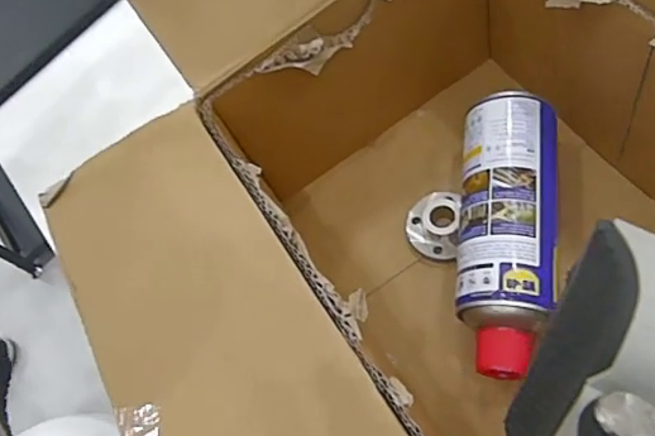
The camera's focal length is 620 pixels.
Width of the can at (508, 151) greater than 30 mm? yes
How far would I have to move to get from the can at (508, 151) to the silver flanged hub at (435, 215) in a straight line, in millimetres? 85
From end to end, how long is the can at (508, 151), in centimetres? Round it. 20
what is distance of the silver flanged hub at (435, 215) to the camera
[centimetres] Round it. 48
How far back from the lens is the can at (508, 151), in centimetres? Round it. 42
